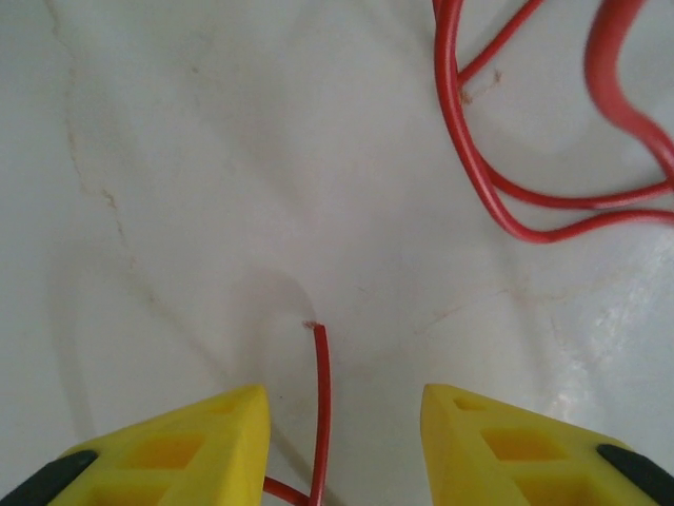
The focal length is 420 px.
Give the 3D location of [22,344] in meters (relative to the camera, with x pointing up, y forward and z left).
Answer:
(-0.026, 0.118, 0.091)

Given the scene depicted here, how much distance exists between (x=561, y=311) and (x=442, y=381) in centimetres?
3.5

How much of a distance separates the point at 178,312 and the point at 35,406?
51 millimetres

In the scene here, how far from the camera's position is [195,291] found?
0.114m

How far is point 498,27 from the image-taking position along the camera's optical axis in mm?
108

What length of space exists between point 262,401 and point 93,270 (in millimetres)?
65

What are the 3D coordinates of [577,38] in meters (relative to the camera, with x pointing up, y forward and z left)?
(0.055, 0.106, -0.062)

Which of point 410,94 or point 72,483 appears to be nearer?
point 72,483

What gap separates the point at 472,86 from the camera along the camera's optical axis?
0.354 ft

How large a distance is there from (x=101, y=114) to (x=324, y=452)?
0.112m

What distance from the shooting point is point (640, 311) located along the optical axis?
103 millimetres

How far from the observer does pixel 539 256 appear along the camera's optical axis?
106mm

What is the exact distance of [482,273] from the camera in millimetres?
107

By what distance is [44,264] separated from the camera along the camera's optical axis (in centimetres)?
11.8

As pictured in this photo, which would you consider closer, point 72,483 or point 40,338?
point 72,483

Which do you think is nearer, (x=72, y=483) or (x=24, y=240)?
(x=72, y=483)

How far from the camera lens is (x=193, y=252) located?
0.114 metres

